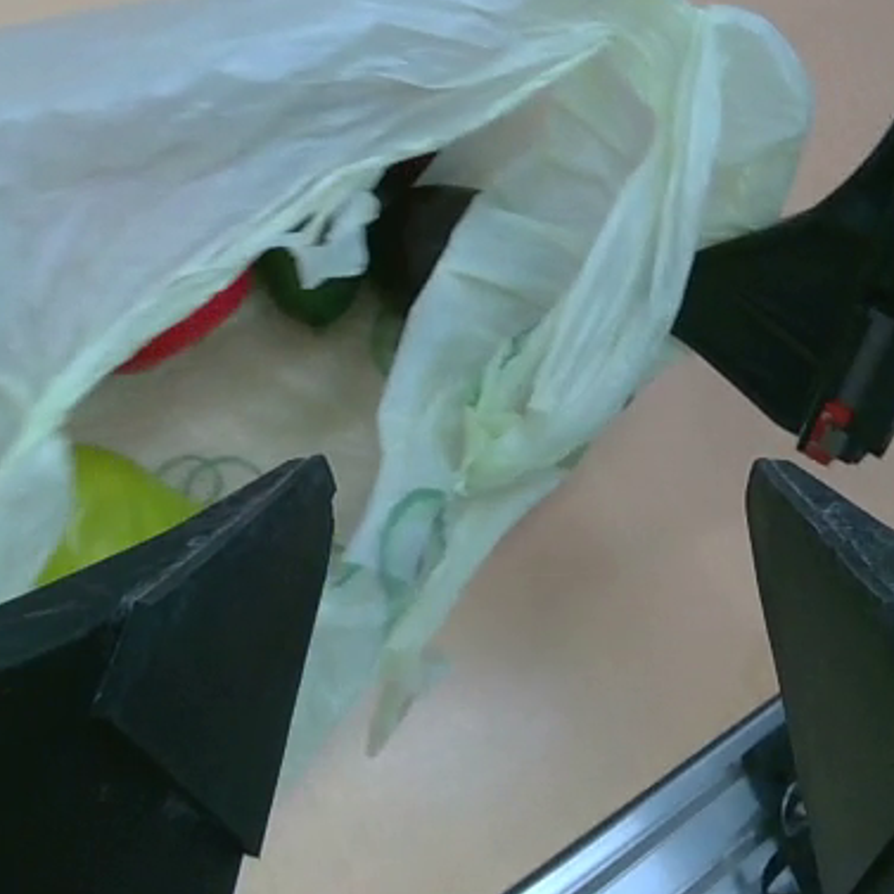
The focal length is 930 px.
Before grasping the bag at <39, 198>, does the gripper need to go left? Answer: yes
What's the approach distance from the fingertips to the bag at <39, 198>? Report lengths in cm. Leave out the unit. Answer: 6.0
